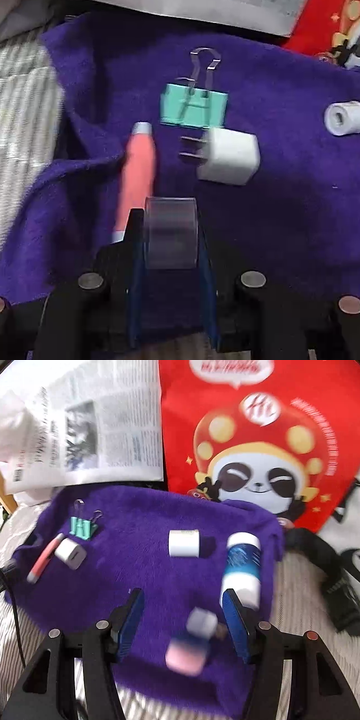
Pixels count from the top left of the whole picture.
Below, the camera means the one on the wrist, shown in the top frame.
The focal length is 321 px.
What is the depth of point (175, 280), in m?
0.148
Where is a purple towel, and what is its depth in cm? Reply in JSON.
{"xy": [305, 208], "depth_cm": 19.7}
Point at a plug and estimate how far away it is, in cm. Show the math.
Position in the image: (227, 160)
Edge pixels: (215, 181), (224, 128)
Size in the image = sqrt((224 - 215)^2 + (181 - 128)^2) = 54 px
Physical size ≈ 3.2 cm
Distance = focal length * physical size / size in the image = 321 * 3.2 / 54 = 19.0 cm
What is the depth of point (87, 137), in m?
0.163
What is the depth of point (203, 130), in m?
0.220
